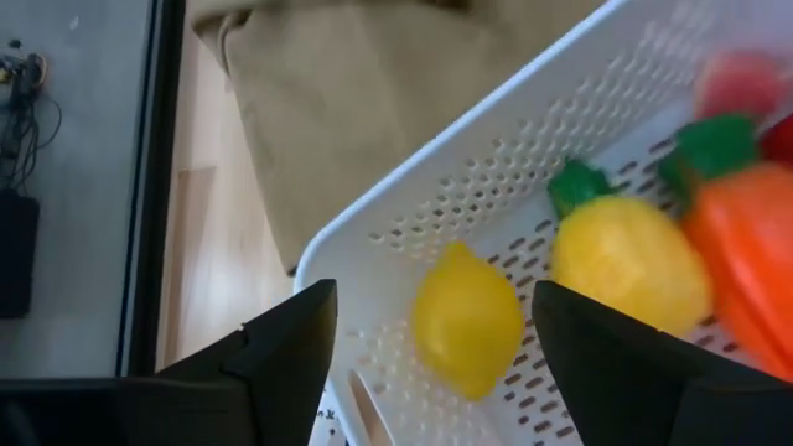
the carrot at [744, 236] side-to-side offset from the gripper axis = right 0.10 m
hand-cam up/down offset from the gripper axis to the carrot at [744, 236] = up 0.01 m
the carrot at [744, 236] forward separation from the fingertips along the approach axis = 0.02 m
